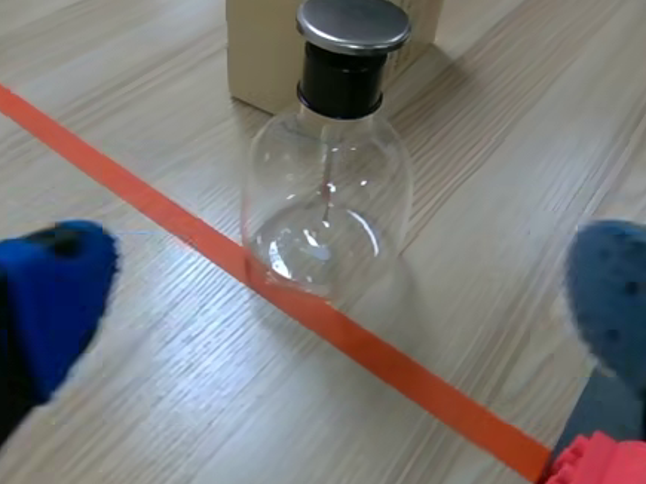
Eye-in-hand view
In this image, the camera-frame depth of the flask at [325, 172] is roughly 0.284 m.
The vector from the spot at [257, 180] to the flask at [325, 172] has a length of 0.039 m.
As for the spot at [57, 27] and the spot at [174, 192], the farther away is the spot at [57, 27].
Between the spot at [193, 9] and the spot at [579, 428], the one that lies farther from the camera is the spot at [193, 9].
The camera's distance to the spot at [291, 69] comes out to 0.398 m.
